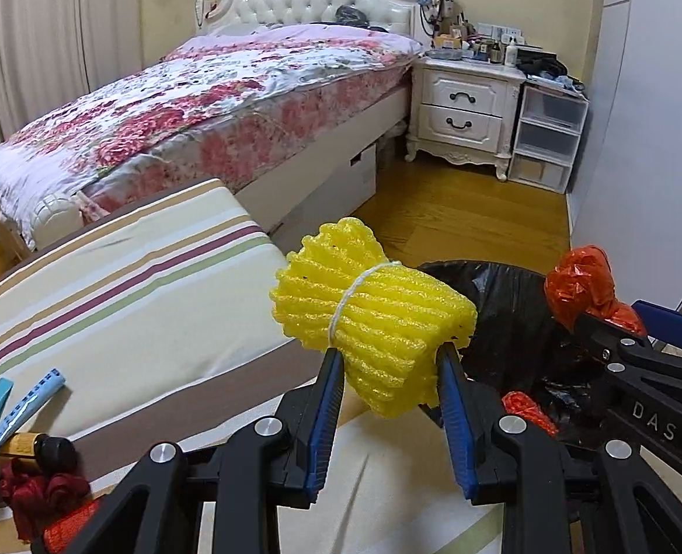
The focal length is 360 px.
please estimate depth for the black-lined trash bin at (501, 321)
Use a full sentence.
The distance from the camera to the black-lined trash bin at (501, 321) is 13.1 inches.
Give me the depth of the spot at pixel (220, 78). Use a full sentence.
The spot at pixel (220, 78) lies at roughly 35.2 inches from the camera.
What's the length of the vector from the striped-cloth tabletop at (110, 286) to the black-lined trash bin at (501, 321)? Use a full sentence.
The direct distance between the striped-cloth tabletop at (110, 286) and the black-lined trash bin at (501, 321) works out to 14.3 inches.
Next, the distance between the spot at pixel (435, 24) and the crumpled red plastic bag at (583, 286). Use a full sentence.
A straight line from the spot at pixel (435, 24) to the crumpled red plastic bag at (583, 286) would be 78.6 inches long.
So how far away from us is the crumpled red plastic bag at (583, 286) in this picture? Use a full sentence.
The crumpled red plastic bag at (583, 286) sits 6.0 inches from the camera.
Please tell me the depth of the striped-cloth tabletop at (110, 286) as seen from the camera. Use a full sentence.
The range from the camera to the striped-cloth tabletop at (110, 286) is 9.9 inches.
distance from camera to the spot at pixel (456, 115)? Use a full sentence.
The spot at pixel (456, 115) lies at roughly 59.6 inches from the camera.
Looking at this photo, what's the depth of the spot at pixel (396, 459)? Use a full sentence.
The estimated depth of the spot at pixel (396, 459) from the camera is 5.8 inches.
